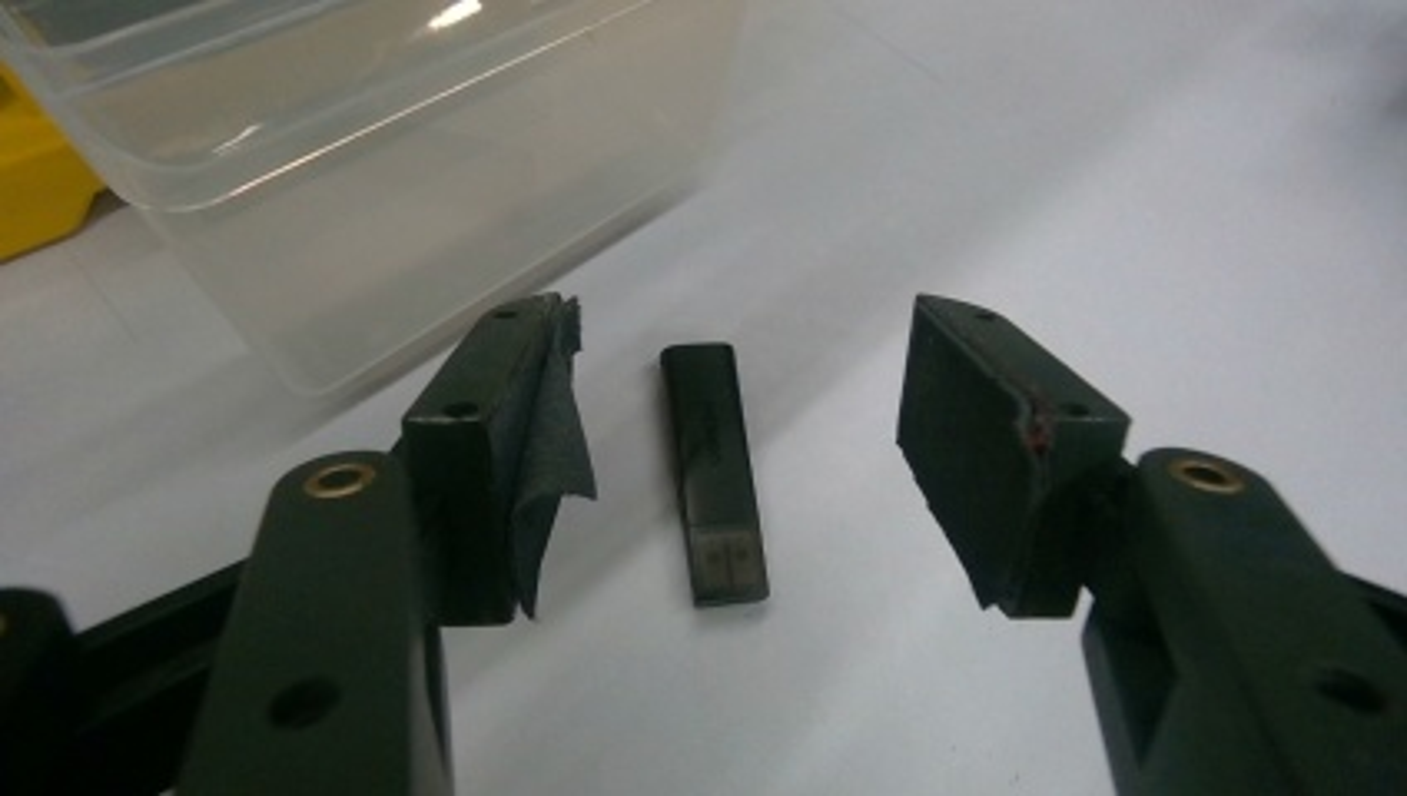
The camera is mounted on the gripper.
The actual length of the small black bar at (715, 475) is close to 6.0 cm.
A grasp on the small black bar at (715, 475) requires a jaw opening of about 1.8 cm.
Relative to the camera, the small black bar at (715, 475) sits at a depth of 16.0 cm.
